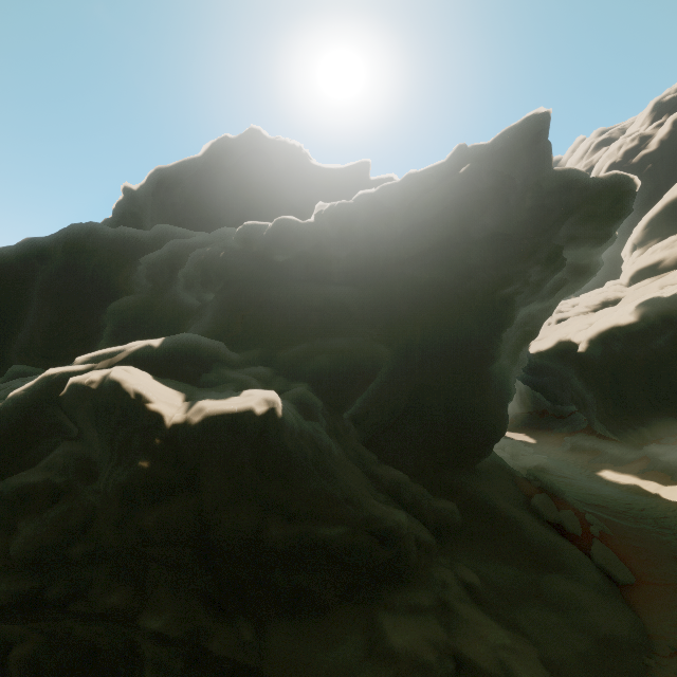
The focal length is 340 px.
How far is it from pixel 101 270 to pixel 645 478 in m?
38.5

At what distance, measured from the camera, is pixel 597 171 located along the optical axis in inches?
2098

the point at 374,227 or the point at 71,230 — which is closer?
the point at 374,227

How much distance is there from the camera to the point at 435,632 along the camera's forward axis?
23.7ft

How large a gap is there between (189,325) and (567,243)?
19015mm

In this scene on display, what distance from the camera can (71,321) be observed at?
23.3 m

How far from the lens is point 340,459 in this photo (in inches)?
370

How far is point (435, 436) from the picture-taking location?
1313cm

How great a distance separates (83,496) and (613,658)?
12.6m

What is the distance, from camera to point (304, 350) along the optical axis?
13.0 meters

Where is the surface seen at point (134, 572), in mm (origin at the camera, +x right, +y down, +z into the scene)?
(-3720, 4280, 6184)

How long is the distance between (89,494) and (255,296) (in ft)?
33.4

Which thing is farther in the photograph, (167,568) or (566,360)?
(566,360)

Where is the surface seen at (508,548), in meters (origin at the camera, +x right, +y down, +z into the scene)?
(5.36, 6.63, 10.70)

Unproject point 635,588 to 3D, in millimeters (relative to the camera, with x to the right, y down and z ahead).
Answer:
(8985, 7575, 10250)

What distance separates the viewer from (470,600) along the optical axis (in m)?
8.34

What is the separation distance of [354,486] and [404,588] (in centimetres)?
261

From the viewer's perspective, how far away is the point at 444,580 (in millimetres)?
8656

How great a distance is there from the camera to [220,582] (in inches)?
264

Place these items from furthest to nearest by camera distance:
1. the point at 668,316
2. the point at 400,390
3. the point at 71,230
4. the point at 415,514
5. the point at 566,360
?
the point at 566,360 > the point at 71,230 > the point at 668,316 > the point at 400,390 > the point at 415,514

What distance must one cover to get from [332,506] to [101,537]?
14.9ft

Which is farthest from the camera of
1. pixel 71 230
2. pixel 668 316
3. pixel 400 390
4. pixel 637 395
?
pixel 71 230

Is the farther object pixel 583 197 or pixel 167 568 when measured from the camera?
pixel 583 197
